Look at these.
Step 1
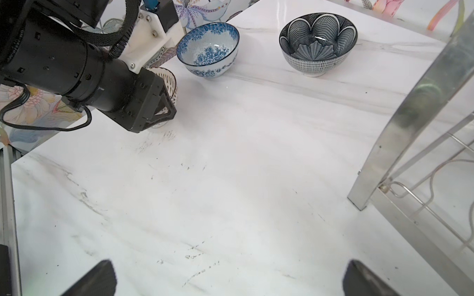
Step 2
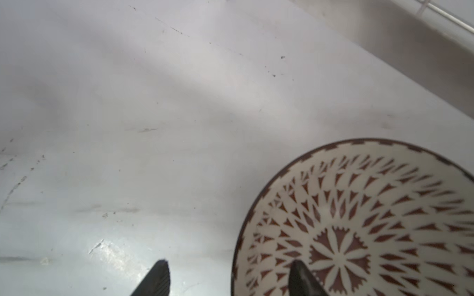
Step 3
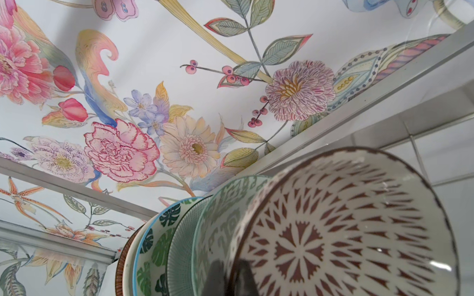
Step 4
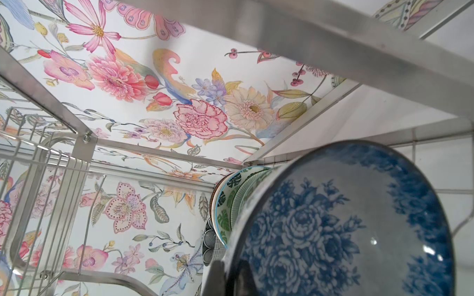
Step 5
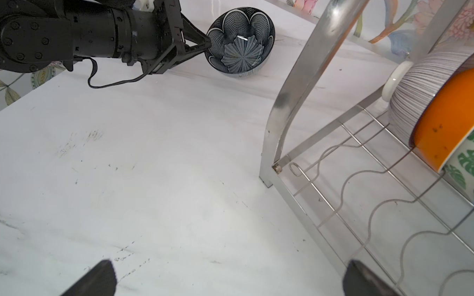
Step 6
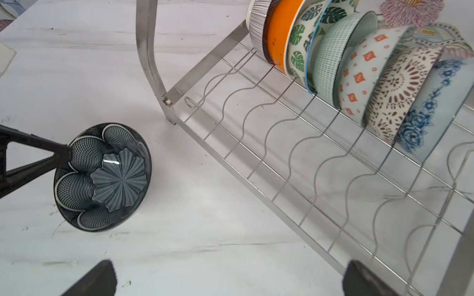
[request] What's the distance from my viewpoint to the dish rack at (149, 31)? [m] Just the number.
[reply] 0.228
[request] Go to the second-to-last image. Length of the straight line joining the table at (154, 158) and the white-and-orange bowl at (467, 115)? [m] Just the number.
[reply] 0.354
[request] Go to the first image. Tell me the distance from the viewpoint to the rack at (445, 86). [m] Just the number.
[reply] 0.153
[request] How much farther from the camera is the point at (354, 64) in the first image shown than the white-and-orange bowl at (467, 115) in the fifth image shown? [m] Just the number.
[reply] 0.182
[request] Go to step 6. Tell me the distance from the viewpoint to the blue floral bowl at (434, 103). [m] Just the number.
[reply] 0.238
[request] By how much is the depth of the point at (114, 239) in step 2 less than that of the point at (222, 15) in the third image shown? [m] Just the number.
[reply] 0.092
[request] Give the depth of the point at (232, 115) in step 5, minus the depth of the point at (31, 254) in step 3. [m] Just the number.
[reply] -0.236
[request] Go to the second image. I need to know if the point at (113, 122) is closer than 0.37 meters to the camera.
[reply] yes
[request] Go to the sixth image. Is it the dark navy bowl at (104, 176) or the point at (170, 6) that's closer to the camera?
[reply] dark navy bowl at (104, 176)
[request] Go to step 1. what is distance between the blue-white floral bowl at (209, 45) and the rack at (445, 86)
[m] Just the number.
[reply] 0.396
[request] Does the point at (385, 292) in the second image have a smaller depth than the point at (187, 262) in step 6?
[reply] yes
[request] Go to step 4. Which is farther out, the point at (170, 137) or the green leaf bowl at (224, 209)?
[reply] point at (170, 137)
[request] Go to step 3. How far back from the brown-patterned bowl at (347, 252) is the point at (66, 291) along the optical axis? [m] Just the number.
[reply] 0.486
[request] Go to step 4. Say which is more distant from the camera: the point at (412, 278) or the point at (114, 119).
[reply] point at (114, 119)
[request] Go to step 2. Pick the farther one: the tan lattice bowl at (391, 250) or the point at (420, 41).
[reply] tan lattice bowl at (391, 250)
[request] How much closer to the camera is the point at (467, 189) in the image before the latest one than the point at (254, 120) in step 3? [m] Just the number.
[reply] 0.106
